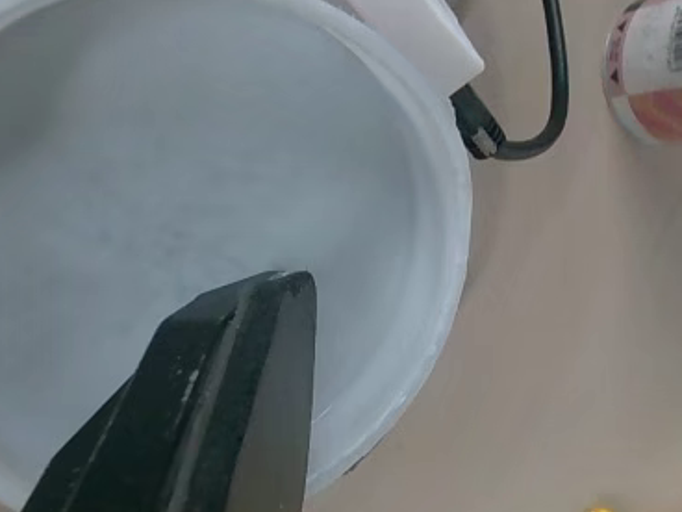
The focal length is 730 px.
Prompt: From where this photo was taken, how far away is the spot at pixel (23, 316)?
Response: About 0.096 m

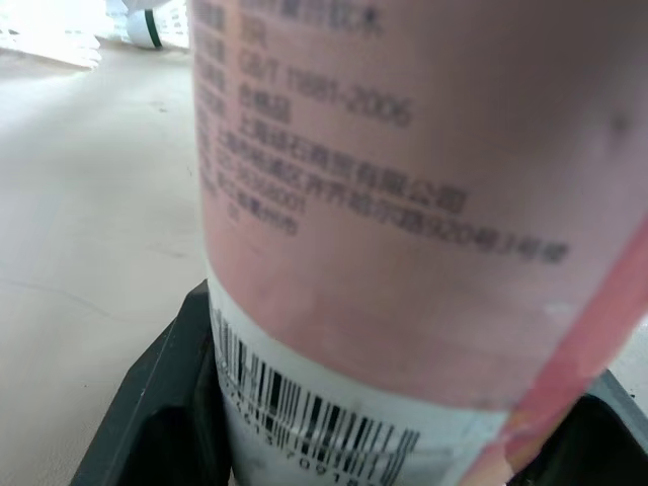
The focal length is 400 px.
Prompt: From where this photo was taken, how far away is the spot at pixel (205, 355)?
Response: About 0.062 m

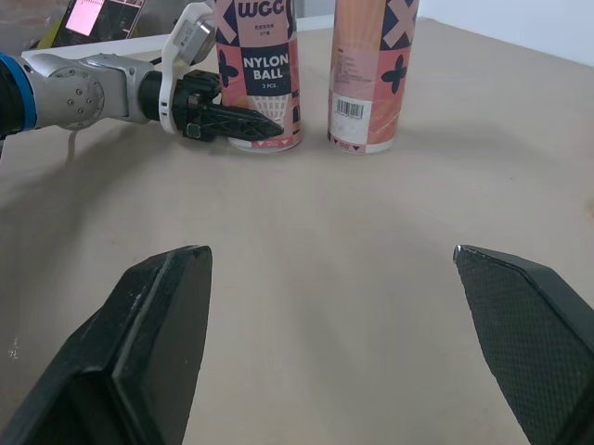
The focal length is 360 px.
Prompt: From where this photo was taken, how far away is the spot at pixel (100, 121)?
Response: About 0.409 m

